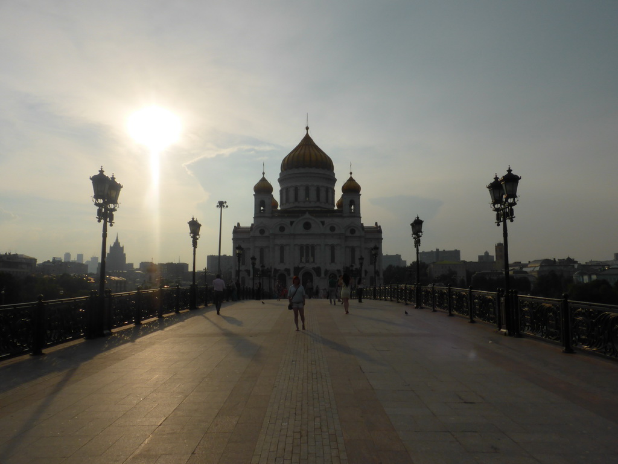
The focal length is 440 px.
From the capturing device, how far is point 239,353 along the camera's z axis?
8750 millimetres

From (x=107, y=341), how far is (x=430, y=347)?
7.46 m

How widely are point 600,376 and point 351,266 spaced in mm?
54311

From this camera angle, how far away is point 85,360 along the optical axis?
8.36 metres

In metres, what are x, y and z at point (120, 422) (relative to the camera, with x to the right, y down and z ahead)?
(-2.10, 2.12, 4.90)

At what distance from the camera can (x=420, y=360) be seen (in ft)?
25.9

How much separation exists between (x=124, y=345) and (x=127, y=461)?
6532mm

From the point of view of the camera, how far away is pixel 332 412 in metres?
5.10

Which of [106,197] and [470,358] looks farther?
[106,197]

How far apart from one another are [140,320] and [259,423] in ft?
33.5

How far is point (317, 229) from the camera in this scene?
2395 inches

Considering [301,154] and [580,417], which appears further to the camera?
[301,154]

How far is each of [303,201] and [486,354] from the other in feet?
189

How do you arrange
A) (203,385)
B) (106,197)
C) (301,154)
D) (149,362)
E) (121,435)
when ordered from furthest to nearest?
1. (301,154)
2. (106,197)
3. (149,362)
4. (203,385)
5. (121,435)

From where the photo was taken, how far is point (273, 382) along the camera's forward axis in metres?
6.50

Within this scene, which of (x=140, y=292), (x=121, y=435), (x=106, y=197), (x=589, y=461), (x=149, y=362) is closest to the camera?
(x=589, y=461)

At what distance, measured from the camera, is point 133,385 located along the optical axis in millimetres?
6492

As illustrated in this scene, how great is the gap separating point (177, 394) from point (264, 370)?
1674 millimetres

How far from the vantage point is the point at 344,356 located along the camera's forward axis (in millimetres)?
8312

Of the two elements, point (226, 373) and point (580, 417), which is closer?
point (580, 417)

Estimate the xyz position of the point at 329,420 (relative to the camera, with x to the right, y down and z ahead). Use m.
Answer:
(0.23, 2.08, 4.85)

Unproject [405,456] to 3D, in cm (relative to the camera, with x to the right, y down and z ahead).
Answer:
(87, 202, 396)

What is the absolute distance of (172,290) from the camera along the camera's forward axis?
17.6m
